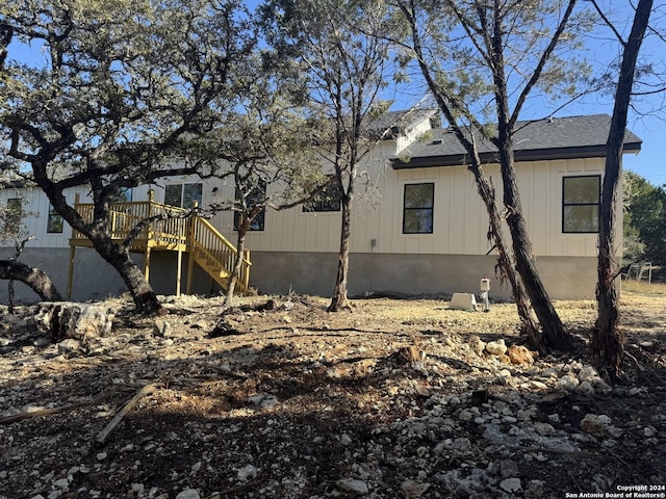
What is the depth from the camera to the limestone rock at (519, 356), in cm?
508.6
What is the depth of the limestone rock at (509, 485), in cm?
258.8
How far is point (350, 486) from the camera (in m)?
2.653
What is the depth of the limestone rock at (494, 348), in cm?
520.5
